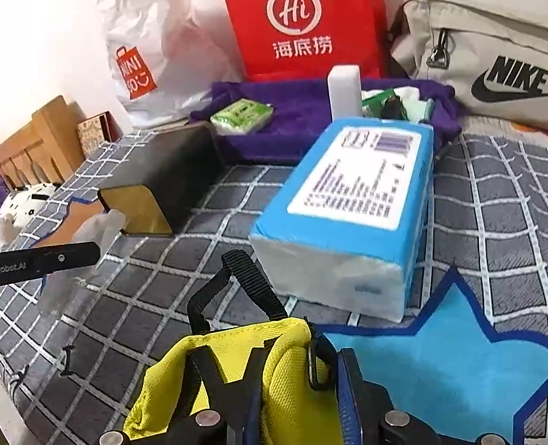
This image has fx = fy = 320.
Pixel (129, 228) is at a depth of 0.31 m.
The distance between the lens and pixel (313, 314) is 0.19 m.
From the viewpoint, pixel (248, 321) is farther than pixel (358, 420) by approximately 0.13 m.
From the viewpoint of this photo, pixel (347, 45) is 0.41 m away.
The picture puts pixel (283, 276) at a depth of 0.19 m.
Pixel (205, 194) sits 0.33 m from the camera.
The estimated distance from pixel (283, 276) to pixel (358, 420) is 0.13 m.
